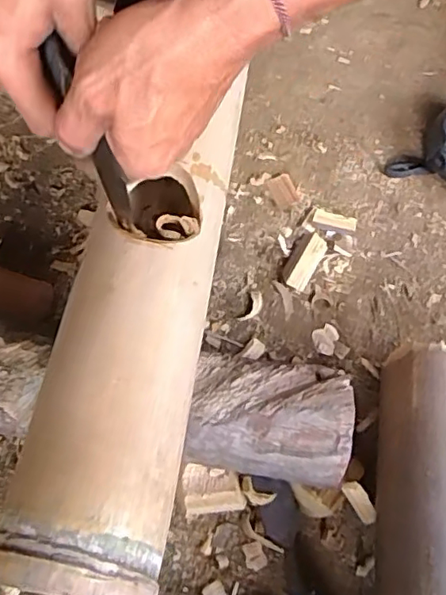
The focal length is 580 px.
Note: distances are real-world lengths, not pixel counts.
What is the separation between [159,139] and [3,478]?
25.0cm

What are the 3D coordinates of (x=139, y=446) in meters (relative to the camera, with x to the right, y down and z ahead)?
(-0.040, 0.070, 0.275)

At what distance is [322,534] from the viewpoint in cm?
39.4

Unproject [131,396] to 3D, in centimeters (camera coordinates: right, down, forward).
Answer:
(-4.5, 4.8, 28.1)

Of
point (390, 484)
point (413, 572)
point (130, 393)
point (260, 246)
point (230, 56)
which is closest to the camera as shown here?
point (230, 56)

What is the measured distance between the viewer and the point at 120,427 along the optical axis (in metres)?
0.274

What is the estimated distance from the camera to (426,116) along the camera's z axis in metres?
0.517

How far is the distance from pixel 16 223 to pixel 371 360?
0.292 meters

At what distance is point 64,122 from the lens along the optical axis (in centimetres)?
27.0

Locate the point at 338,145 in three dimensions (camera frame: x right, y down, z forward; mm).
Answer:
(100, -132, 499)

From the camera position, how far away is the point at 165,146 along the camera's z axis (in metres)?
0.276

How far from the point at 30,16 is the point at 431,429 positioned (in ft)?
1.045

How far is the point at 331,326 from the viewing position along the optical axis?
17.33 inches

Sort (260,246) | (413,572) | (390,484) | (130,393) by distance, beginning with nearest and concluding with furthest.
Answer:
(130,393), (413,572), (390,484), (260,246)

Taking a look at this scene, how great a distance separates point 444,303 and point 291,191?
0.486 ft

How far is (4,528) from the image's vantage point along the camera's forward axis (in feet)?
0.841

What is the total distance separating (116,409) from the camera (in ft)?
0.910

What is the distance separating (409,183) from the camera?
0.491 m

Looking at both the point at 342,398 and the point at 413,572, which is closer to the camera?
the point at 413,572

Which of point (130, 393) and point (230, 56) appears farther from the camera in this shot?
point (130, 393)

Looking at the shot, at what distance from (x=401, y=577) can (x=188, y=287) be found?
0.194 metres

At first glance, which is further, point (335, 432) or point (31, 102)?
point (335, 432)

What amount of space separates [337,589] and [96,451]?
213 mm
